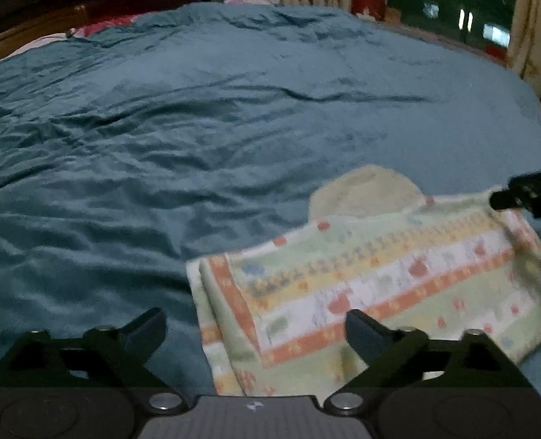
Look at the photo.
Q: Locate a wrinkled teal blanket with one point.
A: (170, 131)
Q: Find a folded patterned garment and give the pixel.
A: (379, 277)
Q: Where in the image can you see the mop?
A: not in view
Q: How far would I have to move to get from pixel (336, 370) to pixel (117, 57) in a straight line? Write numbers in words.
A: one thousand one hundred twenty-eight millimetres
